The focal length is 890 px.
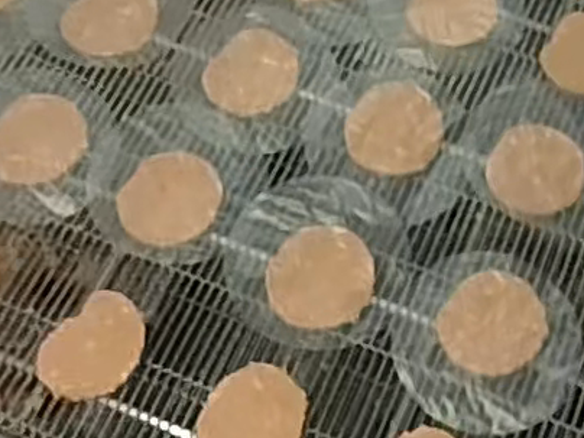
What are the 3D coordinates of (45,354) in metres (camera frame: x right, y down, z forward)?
(-0.156, 0.087, 0.581)

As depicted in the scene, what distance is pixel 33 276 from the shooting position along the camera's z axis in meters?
0.610

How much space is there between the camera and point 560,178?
615 millimetres

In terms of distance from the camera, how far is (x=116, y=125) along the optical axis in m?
0.652

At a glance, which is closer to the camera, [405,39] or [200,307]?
[200,307]

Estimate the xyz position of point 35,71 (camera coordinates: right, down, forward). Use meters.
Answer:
(-0.184, -0.105, 0.675)

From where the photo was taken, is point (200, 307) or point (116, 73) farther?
point (116, 73)

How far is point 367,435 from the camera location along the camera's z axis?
54.8cm

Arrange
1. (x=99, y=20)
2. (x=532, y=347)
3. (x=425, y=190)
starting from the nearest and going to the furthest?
(x=532, y=347) < (x=425, y=190) < (x=99, y=20)

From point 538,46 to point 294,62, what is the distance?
186 millimetres

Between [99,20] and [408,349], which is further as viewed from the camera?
[99,20]

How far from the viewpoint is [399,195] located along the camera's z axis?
2.026 ft

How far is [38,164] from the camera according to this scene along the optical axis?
63.9 cm

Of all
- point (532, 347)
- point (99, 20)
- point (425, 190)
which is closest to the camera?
point (532, 347)

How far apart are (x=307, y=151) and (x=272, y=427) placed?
0.202 metres

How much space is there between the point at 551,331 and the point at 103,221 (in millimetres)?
310

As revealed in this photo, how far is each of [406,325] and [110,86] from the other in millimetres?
278

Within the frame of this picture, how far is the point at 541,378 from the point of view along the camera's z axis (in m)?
0.555

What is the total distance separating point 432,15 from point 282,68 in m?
0.123

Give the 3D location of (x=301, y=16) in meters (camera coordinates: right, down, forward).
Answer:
(0.008, -0.152, 0.687)

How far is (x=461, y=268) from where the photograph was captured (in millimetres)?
591

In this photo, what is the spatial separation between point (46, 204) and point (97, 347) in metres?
0.111

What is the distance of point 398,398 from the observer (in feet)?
1.833
